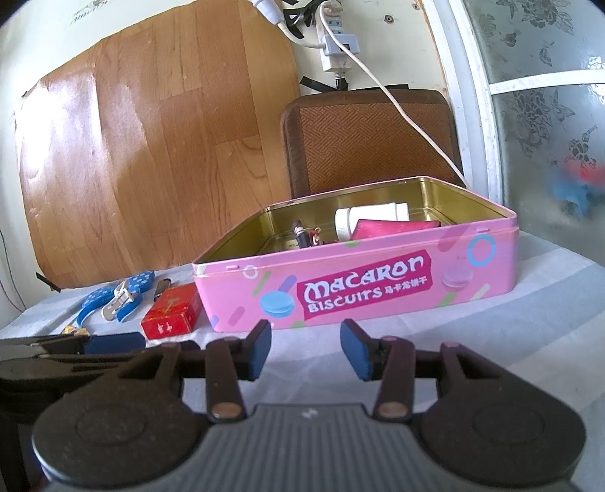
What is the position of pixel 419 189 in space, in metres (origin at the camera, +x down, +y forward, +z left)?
(-0.127, 0.463, -0.195)

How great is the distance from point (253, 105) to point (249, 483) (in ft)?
1.742

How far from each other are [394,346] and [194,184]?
50.7 centimetres

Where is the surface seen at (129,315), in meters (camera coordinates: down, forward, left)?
(0.075, 0.327, 0.249)

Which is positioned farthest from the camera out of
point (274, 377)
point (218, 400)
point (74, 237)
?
point (74, 237)

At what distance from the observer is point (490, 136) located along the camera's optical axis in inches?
18.03

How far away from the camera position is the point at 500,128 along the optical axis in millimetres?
432

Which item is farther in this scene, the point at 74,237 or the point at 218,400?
the point at 74,237

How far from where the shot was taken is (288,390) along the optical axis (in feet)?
0.562

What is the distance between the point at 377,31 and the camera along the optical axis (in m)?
0.433

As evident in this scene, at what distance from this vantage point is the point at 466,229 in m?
0.194

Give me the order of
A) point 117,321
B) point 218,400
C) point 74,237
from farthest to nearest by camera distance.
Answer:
1. point 74,237
2. point 117,321
3. point 218,400

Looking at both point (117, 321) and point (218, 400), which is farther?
point (117, 321)

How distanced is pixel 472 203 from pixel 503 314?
0.161m

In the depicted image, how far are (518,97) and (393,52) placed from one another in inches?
10.70

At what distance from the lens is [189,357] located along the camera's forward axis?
83 mm

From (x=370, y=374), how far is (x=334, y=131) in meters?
0.471

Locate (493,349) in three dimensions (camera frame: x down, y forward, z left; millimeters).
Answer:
(60, 156, -125)

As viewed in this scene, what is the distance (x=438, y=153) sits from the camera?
1.672 ft

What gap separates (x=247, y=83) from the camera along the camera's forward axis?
43.1 cm

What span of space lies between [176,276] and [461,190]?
0.471 m

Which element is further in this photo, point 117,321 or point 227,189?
point 227,189

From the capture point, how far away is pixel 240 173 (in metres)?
0.505
